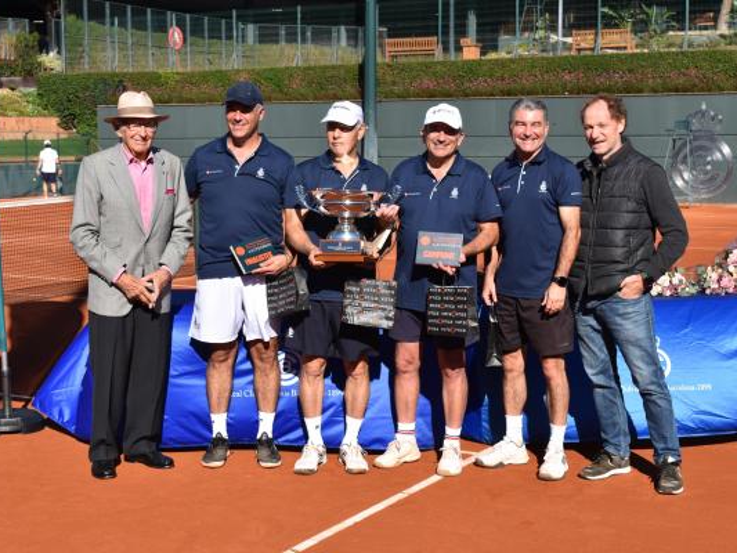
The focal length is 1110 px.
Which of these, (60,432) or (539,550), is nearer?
(539,550)

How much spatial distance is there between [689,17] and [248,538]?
90.2ft

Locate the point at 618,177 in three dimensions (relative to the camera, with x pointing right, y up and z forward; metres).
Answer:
(1.23, 0.49, 5.48)

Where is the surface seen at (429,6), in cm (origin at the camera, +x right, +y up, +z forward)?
(185, 822, 3371)

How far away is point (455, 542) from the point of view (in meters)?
4.91

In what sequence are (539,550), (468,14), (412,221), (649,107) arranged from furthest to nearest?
(468,14) → (649,107) → (412,221) → (539,550)

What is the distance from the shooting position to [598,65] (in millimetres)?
28603

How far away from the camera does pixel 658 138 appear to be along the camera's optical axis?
1053 inches

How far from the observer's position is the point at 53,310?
36.7 ft

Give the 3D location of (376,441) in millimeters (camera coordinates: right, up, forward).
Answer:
(47, -946, 6341)

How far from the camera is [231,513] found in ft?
17.3

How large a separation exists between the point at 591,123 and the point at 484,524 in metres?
2.03

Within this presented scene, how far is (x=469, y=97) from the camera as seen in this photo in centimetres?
2931

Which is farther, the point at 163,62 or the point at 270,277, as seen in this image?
the point at 163,62

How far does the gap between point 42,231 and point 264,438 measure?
15.6m

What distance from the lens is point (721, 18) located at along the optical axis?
2944 cm

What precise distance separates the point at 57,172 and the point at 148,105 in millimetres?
24837

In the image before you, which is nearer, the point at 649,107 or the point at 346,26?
the point at 649,107

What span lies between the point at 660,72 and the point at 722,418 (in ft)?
74.9

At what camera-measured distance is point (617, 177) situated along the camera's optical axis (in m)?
5.48

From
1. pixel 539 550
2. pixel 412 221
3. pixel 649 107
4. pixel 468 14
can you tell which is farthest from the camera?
pixel 468 14

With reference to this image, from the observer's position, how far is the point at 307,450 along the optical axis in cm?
604

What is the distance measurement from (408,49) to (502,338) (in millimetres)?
27725
